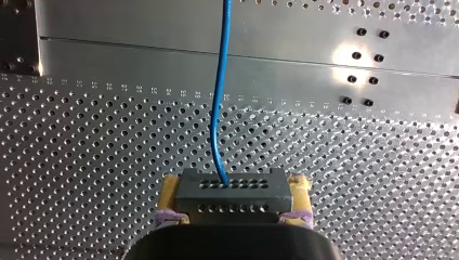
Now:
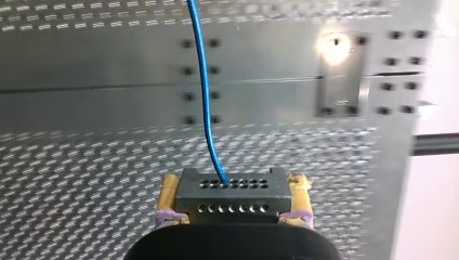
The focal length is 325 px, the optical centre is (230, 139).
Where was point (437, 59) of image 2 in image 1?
out of view
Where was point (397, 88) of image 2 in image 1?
out of view
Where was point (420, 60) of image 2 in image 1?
out of view
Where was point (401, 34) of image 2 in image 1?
out of view
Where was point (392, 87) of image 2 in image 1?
out of view
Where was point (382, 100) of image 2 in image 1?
out of view
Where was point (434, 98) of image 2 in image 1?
out of view
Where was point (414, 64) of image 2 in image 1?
out of view
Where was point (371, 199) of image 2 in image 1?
out of view
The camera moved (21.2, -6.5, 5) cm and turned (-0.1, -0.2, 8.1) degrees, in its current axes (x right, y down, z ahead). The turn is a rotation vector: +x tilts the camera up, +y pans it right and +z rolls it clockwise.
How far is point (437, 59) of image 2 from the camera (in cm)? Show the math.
In image 1: out of view, so can't triangulate
Depth by eye: about 42.3 cm
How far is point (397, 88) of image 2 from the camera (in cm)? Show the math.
In image 1: out of view, so can't triangulate
Depth by eye: about 40.8 cm
